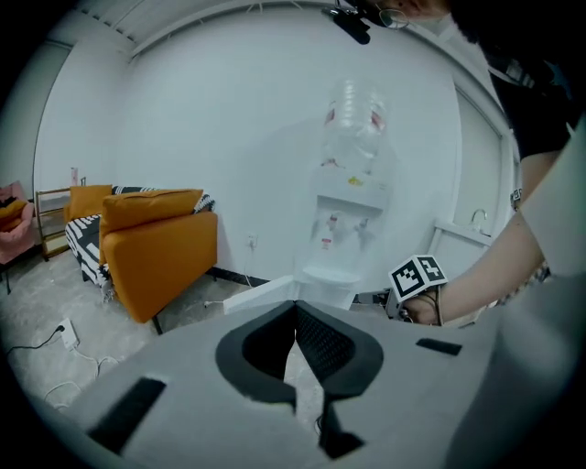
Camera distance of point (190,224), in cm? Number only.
63.7
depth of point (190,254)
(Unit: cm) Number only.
66.2
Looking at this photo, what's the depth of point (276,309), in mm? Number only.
92
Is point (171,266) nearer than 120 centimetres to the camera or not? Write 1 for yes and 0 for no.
1
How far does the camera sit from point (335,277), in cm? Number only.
51.1
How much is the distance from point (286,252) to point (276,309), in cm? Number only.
81.1
